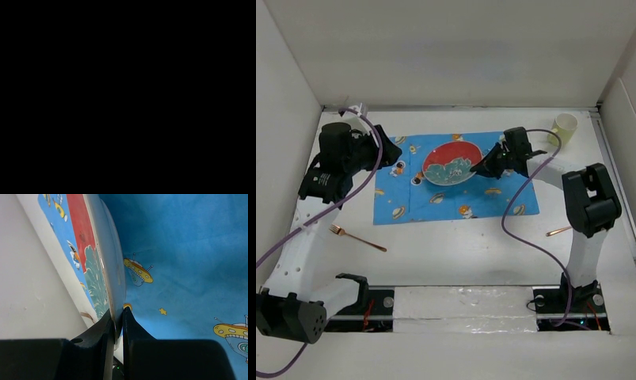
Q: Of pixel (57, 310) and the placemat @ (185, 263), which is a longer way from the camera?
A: pixel (57, 310)
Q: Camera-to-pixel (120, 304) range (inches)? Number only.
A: 5.1
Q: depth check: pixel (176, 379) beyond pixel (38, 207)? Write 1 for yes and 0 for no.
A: 0
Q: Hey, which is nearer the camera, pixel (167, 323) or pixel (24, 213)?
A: pixel (167, 323)
